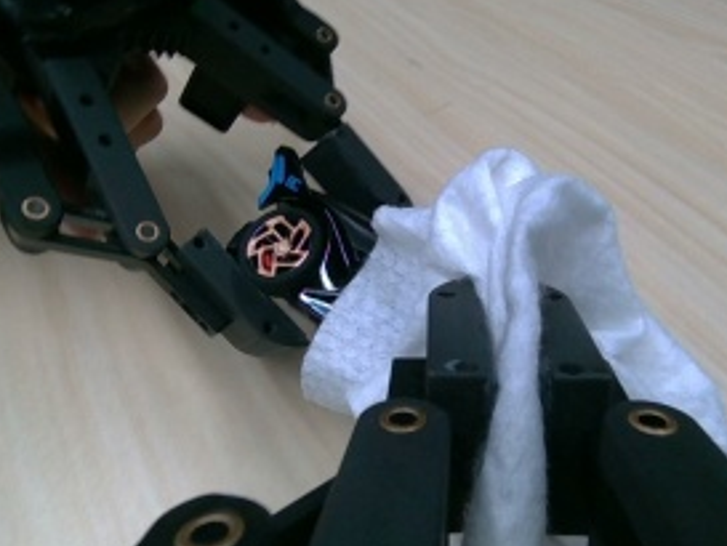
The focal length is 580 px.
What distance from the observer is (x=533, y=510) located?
0.069 meters

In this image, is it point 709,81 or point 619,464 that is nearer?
point 619,464

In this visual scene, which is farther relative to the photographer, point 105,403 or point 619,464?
point 105,403

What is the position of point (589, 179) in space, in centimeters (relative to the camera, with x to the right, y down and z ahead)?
(9.9, -4.1, 24.3)

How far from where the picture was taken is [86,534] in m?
0.167

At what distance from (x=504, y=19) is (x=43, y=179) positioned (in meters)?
0.289

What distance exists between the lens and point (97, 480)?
0.580 feet

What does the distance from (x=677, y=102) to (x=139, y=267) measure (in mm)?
261

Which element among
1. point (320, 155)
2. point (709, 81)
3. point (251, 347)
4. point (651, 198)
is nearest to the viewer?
point (251, 347)

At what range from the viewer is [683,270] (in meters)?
0.205

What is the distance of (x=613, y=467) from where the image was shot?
0.060 m

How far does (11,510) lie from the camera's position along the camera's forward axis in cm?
17.4

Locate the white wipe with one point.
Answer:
(512, 273)

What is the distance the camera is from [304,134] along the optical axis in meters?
0.187

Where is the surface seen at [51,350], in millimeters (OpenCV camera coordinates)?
(-105, 27, 211)

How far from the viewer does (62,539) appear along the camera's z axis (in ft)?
0.547

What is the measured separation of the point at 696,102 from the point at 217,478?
0.905ft

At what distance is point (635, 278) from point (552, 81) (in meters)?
0.138
